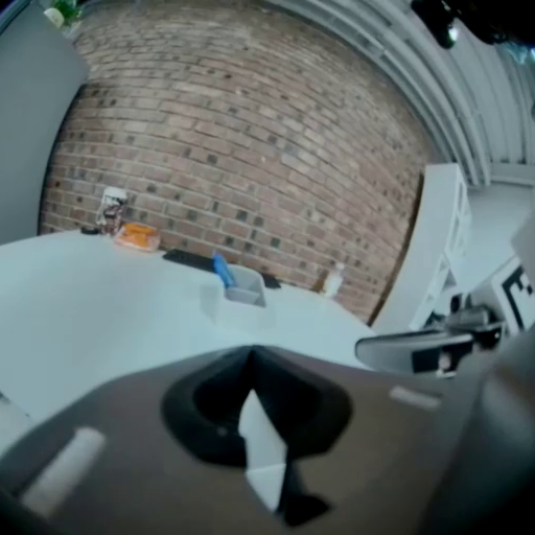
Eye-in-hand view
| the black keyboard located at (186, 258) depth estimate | 21.1 in |
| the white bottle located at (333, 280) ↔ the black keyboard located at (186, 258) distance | 25.7 in |
